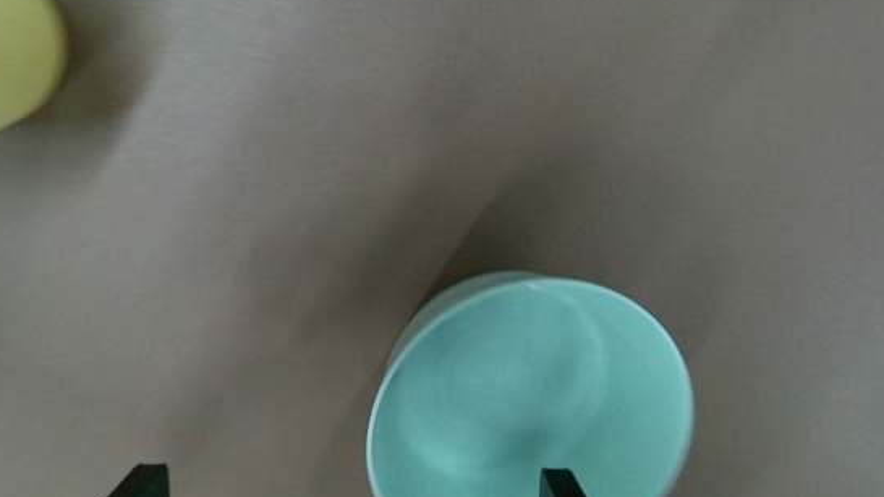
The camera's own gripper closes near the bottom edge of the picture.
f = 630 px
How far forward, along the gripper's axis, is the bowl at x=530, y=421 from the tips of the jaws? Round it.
9 cm ahead.

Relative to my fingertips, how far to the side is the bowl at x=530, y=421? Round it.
6 cm right or so.

